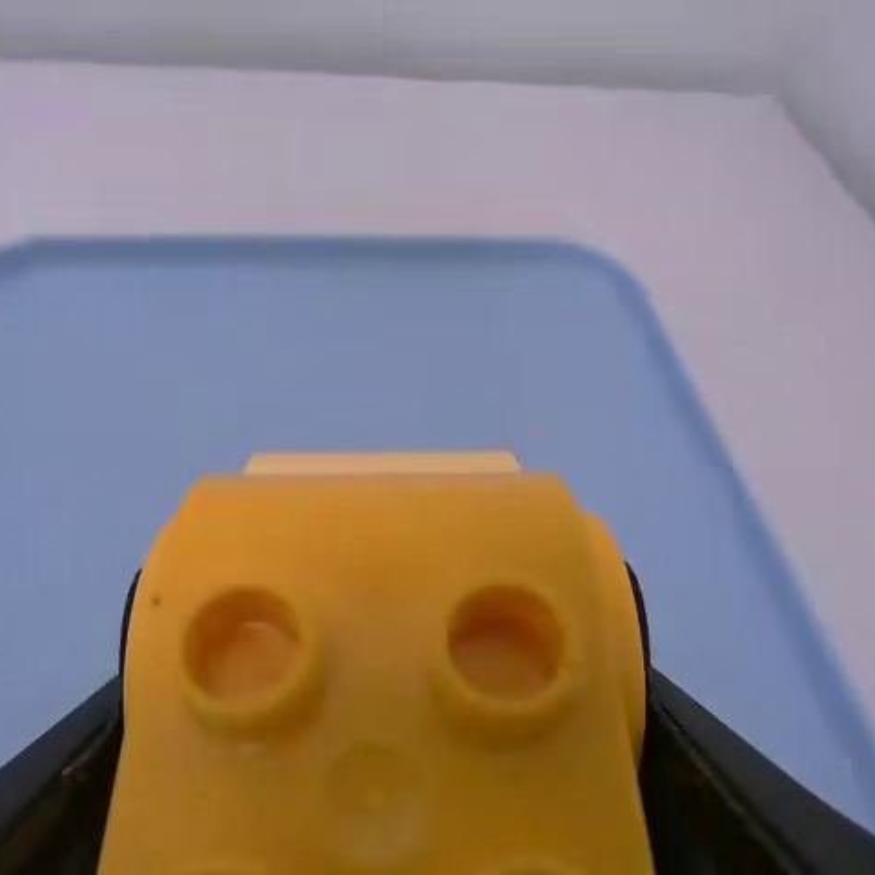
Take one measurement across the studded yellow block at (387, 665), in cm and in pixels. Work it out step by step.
True size ≈ 5.1 cm
Opposite edges: (126, 665), (642, 665)
Size in pixels = 642 - 126 = 516 px
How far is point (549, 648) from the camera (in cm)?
6.5
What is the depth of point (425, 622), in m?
0.07
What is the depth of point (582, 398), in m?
0.28
